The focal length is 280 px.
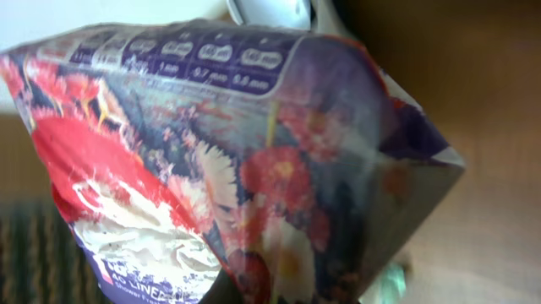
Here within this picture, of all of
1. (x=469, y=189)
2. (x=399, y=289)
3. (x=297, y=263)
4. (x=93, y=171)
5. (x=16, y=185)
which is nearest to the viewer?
(x=297, y=263)

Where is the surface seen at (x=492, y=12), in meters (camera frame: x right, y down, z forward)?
(0.156, -0.096, 0.189)

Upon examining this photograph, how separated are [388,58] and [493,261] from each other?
0.174 meters

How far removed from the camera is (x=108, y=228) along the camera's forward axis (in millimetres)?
99

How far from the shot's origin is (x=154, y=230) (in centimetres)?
9.2

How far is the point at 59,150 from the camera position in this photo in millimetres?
96

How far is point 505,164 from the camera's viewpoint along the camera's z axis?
0.185 meters

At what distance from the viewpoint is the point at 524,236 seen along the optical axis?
180 millimetres

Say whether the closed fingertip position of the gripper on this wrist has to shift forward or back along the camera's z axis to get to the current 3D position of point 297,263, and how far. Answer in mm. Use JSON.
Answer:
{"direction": "back", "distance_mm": 33}

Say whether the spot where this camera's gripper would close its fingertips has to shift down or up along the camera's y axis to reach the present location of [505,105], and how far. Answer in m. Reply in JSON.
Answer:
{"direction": "up", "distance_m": 0.066}

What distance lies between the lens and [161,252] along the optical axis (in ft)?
0.305

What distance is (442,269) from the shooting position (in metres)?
0.214

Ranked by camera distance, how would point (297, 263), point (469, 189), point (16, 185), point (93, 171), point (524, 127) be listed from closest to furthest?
point (297, 263), point (93, 171), point (524, 127), point (469, 189), point (16, 185)

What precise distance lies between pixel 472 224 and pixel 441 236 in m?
0.023

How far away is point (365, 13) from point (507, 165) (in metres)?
0.169

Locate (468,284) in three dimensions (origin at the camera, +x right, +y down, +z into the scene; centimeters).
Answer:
(14.9, 9.9, 20.2)

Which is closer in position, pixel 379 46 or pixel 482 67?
pixel 482 67

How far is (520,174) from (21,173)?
963 millimetres

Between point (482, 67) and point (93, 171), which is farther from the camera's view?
point (482, 67)

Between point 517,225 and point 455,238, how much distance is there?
3.9cm

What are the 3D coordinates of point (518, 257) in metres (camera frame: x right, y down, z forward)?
(0.168, 0.071, 0.182)

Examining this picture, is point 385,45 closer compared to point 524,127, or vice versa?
point 524,127

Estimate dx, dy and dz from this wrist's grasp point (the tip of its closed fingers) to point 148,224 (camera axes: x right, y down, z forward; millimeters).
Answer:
(-40, -10, -4)

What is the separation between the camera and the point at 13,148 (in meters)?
0.705

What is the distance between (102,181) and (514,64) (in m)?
0.247

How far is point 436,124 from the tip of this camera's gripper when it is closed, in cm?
18.7

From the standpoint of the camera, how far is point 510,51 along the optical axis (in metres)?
0.182
